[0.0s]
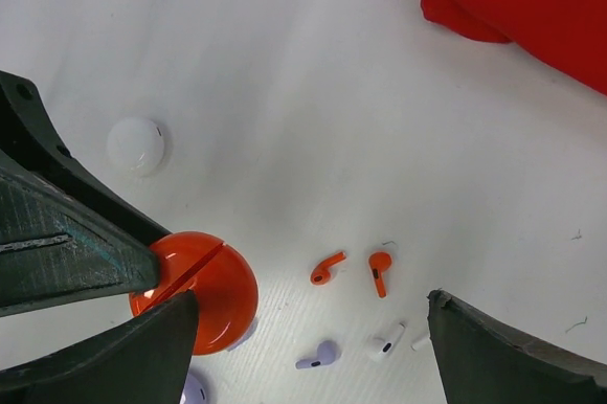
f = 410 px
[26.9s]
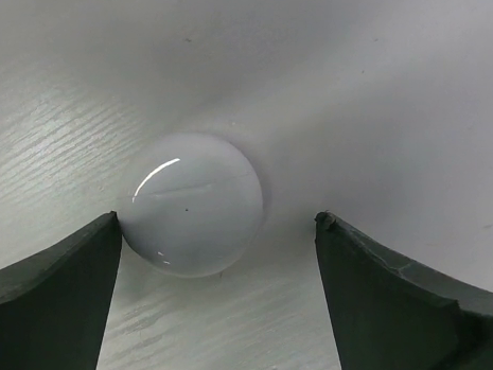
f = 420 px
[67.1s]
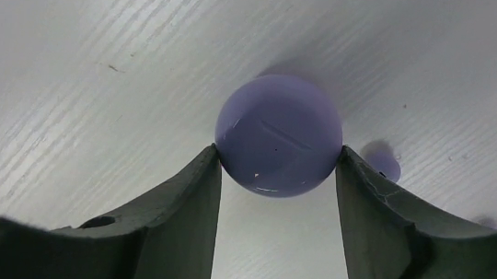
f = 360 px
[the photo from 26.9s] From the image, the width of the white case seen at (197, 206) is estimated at 5.0 centimeters.
